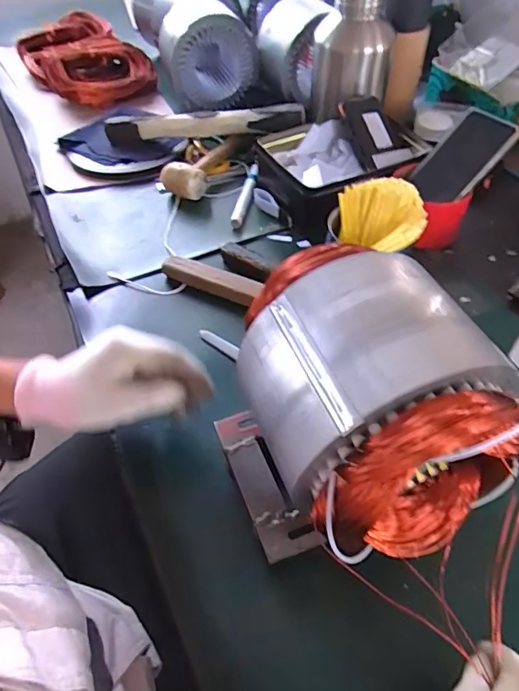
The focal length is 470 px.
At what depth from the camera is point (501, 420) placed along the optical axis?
0.233 meters

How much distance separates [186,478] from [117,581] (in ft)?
0.443

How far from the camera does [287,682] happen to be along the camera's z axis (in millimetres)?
412

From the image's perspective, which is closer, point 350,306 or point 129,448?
point 350,306

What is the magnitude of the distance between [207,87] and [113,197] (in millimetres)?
308

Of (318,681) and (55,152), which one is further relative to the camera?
(55,152)

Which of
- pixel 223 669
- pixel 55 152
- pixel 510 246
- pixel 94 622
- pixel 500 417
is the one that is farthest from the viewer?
pixel 55 152

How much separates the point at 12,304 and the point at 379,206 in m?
1.613

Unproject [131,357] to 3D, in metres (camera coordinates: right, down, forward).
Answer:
(-0.100, 0.010, 0.364)

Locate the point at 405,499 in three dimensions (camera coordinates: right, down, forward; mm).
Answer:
(104, 111, 332)

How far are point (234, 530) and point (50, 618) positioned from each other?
0.629 feet

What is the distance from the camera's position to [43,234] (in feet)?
2.212

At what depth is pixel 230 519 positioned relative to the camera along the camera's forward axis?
1.484ft

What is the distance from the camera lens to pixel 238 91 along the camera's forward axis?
0.861 m

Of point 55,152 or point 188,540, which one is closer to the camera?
point 188,540

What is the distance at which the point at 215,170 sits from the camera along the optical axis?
2.405 ft

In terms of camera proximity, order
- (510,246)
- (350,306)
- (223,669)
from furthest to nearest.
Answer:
1. (510,246)
2. (223,669)
3. (350,306)

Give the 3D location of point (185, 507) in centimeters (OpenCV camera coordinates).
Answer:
(-7.3, 16.1, 45.6)

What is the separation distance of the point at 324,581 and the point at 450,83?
31.10 inches

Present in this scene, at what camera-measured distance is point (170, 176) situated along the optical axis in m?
0.693

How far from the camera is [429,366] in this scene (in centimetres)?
23.8

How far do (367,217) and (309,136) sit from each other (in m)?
0.228

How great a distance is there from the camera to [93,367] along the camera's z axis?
36.5 centimetres
